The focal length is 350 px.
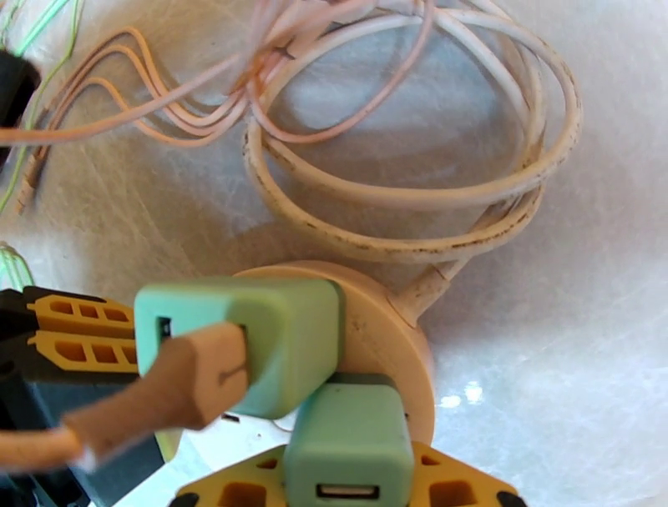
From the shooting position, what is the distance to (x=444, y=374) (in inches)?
5.61

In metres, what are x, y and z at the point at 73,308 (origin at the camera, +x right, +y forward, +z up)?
(-0.098, 0.096, -0.013)

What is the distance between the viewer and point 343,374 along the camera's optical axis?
0.328ft

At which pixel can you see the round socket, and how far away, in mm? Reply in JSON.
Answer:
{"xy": [384, 333], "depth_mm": 100}

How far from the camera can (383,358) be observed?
0.331 ft

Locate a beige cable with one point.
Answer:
(184, 384)

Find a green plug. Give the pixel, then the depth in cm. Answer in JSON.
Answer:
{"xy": [351, 438], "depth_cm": 6.1}

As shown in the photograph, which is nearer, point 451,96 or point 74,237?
point 451,96

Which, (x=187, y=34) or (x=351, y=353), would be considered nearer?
(x=351, y=353)

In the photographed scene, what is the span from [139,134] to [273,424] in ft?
0.464

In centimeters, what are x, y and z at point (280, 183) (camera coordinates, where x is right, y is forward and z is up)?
(-2.5, 13.5, 3.5)

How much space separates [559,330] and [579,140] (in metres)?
0.088

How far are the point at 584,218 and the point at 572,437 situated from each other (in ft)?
0.382

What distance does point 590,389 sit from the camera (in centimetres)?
13.9

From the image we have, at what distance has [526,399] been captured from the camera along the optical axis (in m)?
0.142

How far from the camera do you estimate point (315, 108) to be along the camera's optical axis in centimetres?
12.9

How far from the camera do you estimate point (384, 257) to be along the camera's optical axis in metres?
0.114

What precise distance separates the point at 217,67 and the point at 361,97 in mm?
67

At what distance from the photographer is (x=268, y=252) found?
139 mm

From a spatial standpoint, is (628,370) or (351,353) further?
(628,370)
